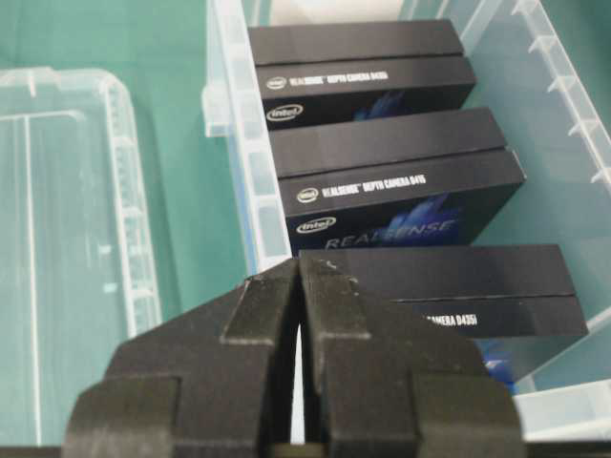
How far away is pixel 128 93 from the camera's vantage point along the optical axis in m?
0.477

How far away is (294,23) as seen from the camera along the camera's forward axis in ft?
1.371

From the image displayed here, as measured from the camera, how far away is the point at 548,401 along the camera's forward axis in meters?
0.266

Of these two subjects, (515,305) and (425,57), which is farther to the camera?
(425,57)

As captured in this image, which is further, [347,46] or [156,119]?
[156,119]

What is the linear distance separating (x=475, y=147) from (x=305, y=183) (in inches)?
4.16

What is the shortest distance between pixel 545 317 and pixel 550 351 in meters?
0.033

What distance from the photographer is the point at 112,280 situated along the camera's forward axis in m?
0.409

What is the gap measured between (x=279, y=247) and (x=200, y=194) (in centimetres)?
20.7

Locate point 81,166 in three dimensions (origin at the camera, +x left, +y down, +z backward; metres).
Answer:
(0.160, -0.052, -0.450)

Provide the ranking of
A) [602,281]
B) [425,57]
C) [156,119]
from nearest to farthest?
1. [602,281]
2. [425,57]
3. [156,119]

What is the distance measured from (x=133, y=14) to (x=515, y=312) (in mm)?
408

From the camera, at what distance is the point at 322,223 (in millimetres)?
335

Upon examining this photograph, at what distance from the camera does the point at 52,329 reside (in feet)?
1.273

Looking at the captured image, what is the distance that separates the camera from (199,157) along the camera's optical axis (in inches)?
18.52

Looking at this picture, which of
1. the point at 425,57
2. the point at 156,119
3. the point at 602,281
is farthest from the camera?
the point at 156,119

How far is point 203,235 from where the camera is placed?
0.438 meters

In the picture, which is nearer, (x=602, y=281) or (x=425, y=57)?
(x=602, y=281)

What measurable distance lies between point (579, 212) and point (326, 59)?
6.66 inches

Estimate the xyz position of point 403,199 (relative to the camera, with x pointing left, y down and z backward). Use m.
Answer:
(-0.055, -0.020, -0.333)

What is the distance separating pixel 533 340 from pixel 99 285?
267mm

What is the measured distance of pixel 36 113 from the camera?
466 mm

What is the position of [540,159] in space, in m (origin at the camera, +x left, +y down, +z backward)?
(-0.134, -0.044, -0.349)
